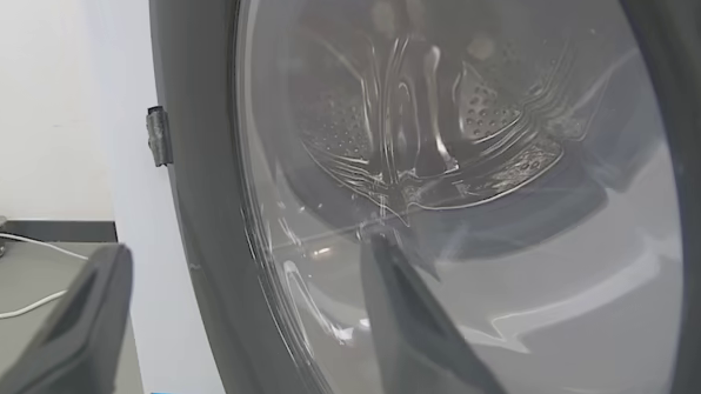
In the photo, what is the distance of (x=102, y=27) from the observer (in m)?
0.422

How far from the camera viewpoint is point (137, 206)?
49.2cm

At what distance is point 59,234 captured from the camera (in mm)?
1161

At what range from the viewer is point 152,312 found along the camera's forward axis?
21.42 inches

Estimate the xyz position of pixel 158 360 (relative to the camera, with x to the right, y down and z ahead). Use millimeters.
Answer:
(-199, 170, 570)

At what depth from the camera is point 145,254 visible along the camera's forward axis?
0.513m

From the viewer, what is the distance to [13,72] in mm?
1009

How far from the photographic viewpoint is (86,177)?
110.6 centimetres

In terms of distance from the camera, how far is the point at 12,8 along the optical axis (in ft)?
3.152

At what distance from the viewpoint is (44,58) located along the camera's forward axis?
1.000m
